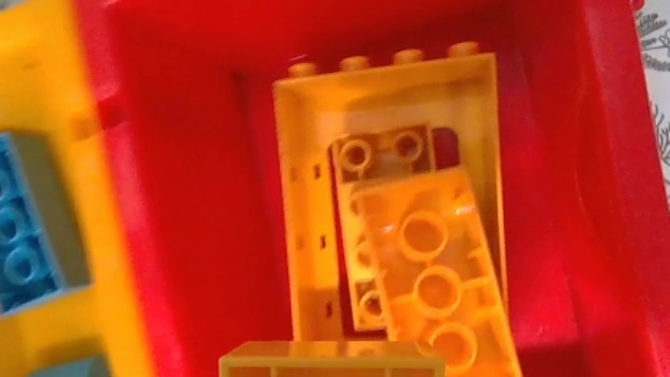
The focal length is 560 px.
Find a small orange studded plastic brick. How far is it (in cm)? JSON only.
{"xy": [423, 227], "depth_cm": 15.6}
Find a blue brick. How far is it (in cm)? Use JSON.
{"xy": [12, 198], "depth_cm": 21.0}
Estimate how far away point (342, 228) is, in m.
0.192
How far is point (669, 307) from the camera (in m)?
0.111
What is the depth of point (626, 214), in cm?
11.1
